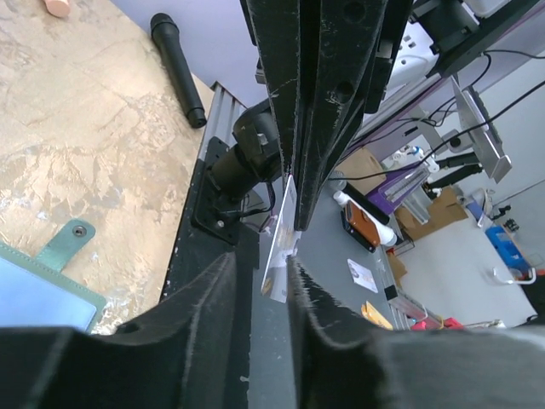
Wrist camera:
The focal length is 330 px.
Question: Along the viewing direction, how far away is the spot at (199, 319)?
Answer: Estimated at 8.1 cm.

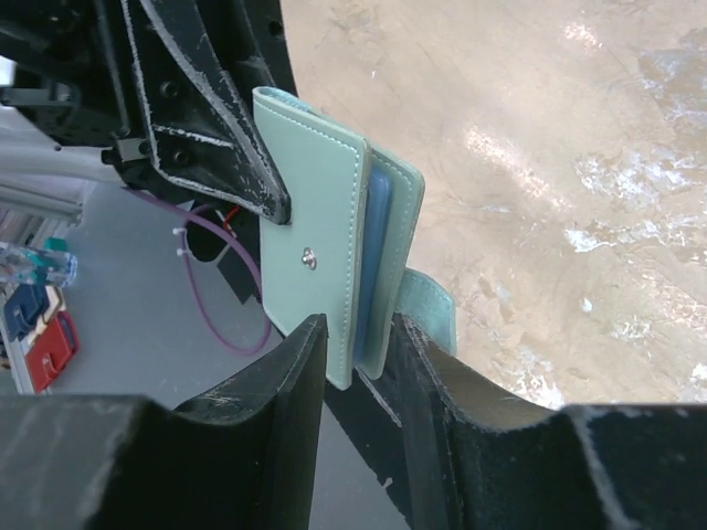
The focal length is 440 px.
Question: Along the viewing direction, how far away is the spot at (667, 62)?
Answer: Estimated at 30.2 cm.

